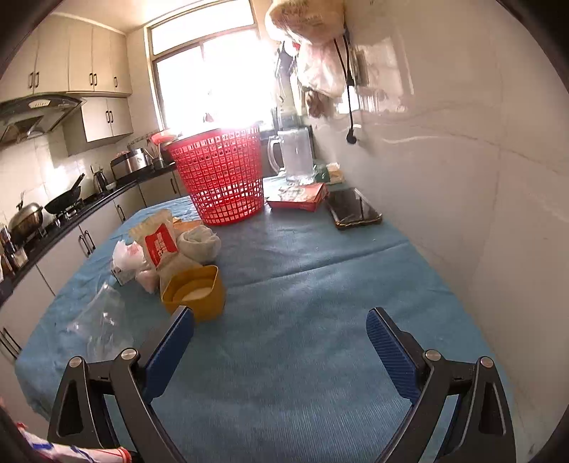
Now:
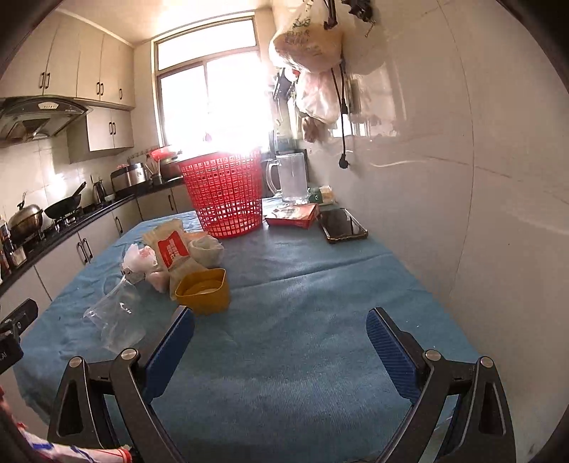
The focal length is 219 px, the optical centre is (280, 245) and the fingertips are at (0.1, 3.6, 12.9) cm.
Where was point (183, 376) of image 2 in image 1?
[172, 398]
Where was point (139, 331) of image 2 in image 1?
[127, 340]
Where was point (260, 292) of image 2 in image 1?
[260, 293]
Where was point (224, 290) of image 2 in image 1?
[217, 292]
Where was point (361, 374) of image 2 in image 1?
[372, 402]
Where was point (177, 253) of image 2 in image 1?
[165, 249]
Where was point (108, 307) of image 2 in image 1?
[94, 316]
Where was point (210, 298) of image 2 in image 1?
[202, 303]
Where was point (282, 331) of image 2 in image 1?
[284, 344]
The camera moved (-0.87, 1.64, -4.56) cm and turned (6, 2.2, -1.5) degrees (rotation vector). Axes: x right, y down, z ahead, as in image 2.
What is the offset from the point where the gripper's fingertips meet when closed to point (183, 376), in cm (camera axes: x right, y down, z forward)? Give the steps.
In image 1: (172, 398)
Lens distortion: too large to triangulate
Depth ≈ 16.5 cm
Right of the camera ≈ -9.2 cm
Down from the camera ≈ 12.4 cm
From the fingertips = (right, down, depth) − fingertips = (-9.2, 12.4, 16.5) − (0.1, 3.6, 12.9) = (-9.3, 8.8, 3.6) cm
Between the fingers? no
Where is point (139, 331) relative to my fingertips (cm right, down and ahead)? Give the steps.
In image 1: (127, 340)
Lens distortion: too large to triangulate
Depth ≈ 21.8 cm
Right of the camera ≈ -17.7 cm
Down from the camera ≈ 10.7 cm
From the fingertips = (right, down, depth) − fingertips = (-17.7, 10.7, 21.8) − (0.1, 3.6, 12.9) = (-17.8, 7.1, 8.9) cm
Between the fingers? no
